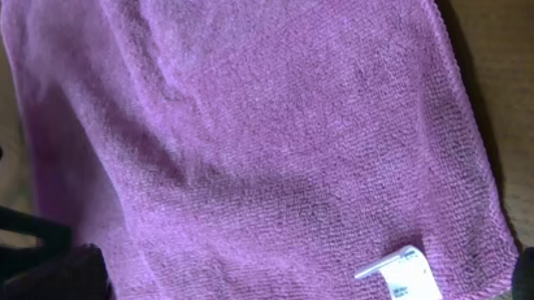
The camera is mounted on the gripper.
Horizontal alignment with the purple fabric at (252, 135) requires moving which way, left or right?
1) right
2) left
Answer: 2
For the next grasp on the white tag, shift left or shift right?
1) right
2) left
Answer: 1
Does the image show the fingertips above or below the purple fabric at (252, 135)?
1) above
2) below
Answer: 2
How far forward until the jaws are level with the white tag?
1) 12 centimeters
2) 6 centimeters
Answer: 2
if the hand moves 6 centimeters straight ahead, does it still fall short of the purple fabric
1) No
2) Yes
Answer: 2
